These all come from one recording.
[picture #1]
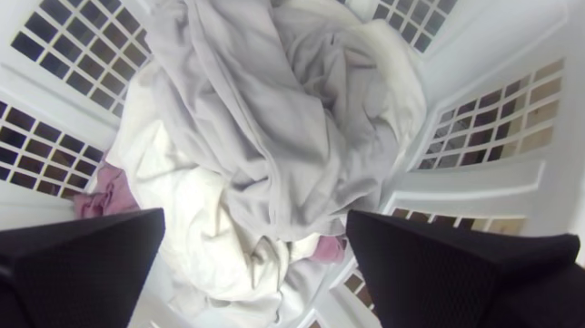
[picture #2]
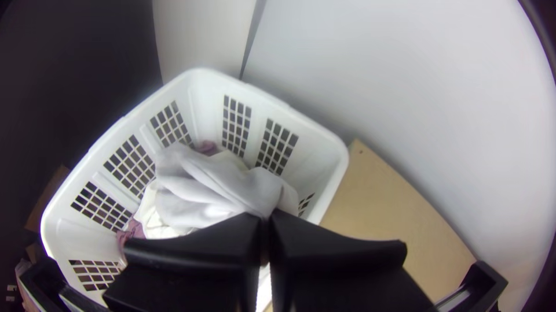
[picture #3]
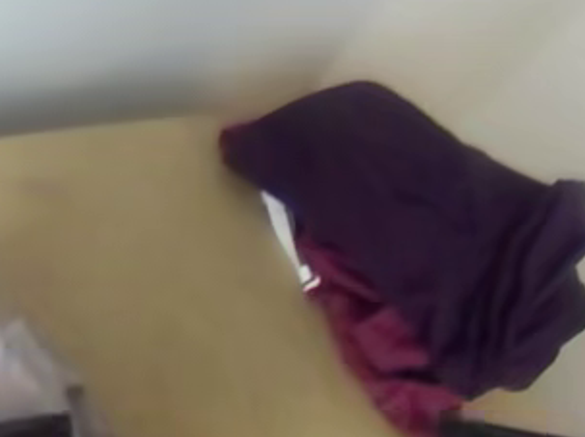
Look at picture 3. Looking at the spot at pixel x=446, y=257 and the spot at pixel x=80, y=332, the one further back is the spot at pixel x=446, y=257.
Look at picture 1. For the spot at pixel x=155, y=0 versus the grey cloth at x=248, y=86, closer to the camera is the grey cloth at x=248, y=86.
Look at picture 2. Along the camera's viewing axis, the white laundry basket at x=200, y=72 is 42.7 cm out.
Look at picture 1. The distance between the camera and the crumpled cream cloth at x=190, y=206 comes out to 27.6 cm.
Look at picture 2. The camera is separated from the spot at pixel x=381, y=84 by 40.2 cm.
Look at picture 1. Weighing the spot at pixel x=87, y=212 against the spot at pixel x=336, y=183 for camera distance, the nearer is the spot at pixel x=336, y=183.
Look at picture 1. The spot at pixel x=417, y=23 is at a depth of 32.8 cm.
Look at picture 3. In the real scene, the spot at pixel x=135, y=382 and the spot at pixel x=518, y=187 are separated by 29.6 cm, point to point.
